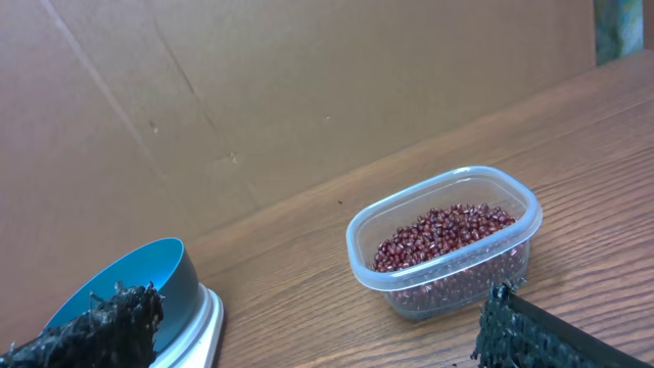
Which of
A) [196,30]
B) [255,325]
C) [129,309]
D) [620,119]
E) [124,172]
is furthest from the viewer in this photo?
[124,172]

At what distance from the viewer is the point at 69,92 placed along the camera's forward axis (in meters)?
0.562

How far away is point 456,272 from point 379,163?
0.379m

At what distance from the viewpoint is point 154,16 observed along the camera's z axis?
524 millimetres

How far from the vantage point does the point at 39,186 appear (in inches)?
24.53

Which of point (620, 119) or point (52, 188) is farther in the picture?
point (52, 188)

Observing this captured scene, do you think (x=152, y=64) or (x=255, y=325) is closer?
(x=255, y=325)

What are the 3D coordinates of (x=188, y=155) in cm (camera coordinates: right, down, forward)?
(-25.1, -5.0, 61.3)

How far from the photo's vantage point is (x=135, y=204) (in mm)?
645

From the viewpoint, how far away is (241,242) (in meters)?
0.568

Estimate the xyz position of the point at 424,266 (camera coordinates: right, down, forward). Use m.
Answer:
(0.074, 0.062, 0.246)

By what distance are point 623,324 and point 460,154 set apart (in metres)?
0.319

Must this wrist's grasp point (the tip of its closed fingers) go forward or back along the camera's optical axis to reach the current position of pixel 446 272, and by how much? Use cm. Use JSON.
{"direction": "forward", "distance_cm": 14.9}

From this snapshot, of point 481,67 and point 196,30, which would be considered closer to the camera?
point 196,30

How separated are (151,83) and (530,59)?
2.139 ft

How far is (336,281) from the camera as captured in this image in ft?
1.256

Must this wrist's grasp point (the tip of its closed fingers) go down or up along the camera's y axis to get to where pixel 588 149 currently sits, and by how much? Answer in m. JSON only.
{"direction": "up", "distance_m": 0.074}

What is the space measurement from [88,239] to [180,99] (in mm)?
361

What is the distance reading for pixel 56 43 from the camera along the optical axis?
532 millimetres

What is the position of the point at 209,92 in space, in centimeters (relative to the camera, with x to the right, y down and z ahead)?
(-19.7, -15.6, 57.1)

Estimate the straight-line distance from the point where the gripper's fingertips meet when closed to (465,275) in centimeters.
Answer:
19.8

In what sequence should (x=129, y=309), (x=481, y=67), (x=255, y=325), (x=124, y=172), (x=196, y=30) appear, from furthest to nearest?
(x=124, y=172) > (x=481, y=67) > (x=196, y=30) > (x=255, y=325) > (x=129, y=309)

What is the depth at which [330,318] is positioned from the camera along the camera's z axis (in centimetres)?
34.0

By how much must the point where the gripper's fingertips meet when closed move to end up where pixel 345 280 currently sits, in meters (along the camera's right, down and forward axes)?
(0.025, 0.077, 0.283)

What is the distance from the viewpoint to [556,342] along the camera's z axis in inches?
2.63

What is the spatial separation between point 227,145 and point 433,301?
0.460 meters

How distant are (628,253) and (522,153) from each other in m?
0.203
